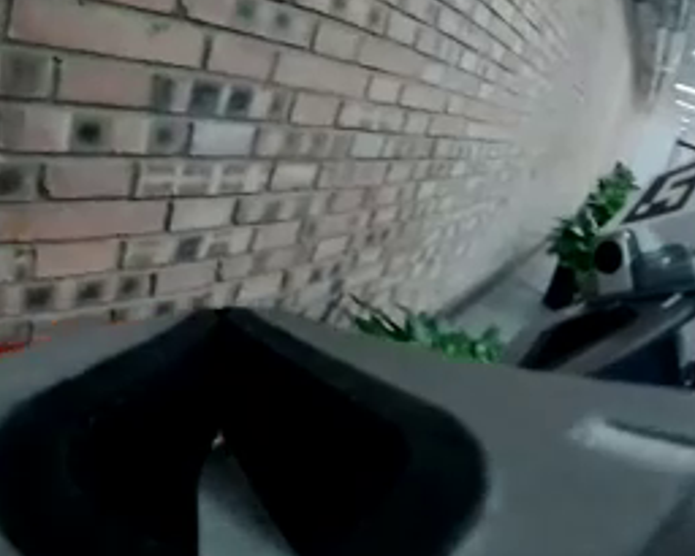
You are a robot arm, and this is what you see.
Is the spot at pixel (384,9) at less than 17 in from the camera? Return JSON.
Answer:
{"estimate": false}
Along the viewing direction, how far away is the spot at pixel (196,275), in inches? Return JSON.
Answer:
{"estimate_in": 25.7}
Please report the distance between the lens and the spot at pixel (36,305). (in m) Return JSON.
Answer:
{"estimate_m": 0.459}
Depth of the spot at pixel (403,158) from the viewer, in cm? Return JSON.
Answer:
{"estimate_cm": 95.1}
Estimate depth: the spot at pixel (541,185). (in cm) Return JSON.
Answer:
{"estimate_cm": 247.2}
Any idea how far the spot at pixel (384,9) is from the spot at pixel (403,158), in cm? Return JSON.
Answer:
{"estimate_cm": 38.0}
